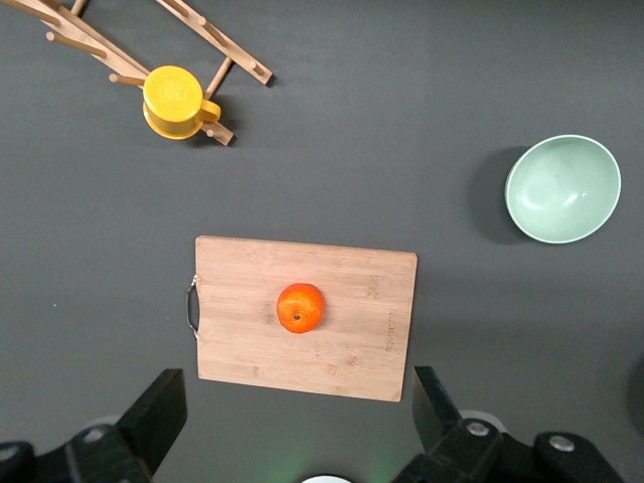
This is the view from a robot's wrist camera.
**Is the spot at <202, 132> less than 0.9 m out from the lens?**
yes

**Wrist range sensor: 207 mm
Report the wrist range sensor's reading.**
The wrist range sensor reads 207 mm.

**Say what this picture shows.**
An orange fruit sits on a wooden cutting board on a grey surface, with a light green bowl, a yellow mug on a wooden rack and two black grippers around it.

**Quick one: depth of the wooden board at pixel <342, 352>?**
0.604 m

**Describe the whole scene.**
A grey surface is seen from above, with a wooden cutting board holding a single orange fruit near the middle. A light green bowl sits to the right, and a yellow mug hangs on a wooden peg rack at the upper left. Black gripper parts reach in from the bottom corners.

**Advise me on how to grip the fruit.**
Gently, from both sides, without squeezing hard.

**If you measured straight from the spot at <10, 203> to the wooden board at pixel <342, 352> with a ruler, what would you get?**
0.582 m

**between the spot at <10, 203> and the spot at <392, 107> which is further from camera**
the spot at <10, 203>

